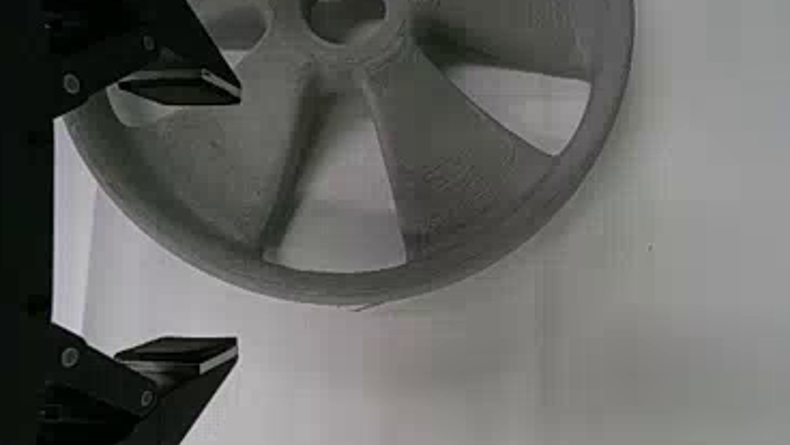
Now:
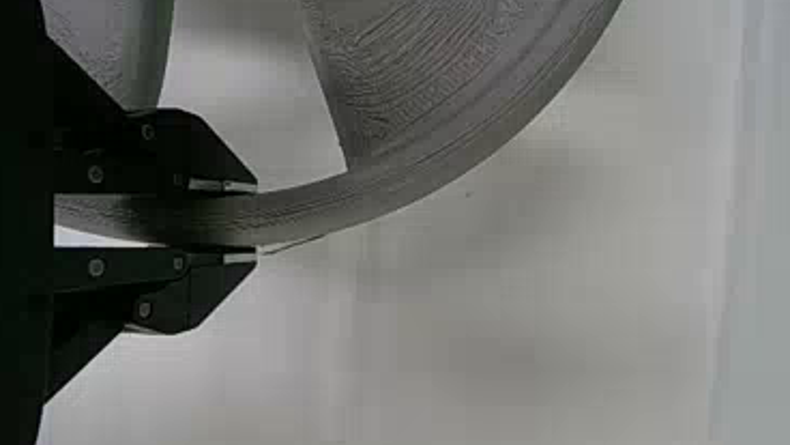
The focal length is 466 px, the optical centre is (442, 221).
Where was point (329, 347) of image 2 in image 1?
[509, 439]
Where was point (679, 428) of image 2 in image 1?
out of view
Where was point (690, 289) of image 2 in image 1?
out of view
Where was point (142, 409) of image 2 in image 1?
out of view
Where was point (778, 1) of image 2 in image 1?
out of view
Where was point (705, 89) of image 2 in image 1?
out of view
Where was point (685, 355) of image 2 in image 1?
out of view
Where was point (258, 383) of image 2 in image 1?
out of view
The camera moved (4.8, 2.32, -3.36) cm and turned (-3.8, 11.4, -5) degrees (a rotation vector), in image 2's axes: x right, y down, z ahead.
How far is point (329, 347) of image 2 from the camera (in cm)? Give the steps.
Same point in image 1: (509, 439)
Lens distortion: small
Without the rotation = (509, 439) rotated by (3.8, -11.4, 5) degrees = (398, 402)
Parallax in x = 398 - 329 = 69 px
Pixels from centre = 398 - 442 = -44 px
Depth = (focal length * move right - pixels from centre * move ahead) / parallax = (466 * 4.8 - (-44) * (-3.36)) / 69 = (2236.8 - 147.84) / 69 = 2088.96 / 69 = 30.3 cm
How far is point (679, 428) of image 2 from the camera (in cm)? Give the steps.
Same point in image 1: out of view, so can't triangulate
Estimated depth: about 35.2 cm
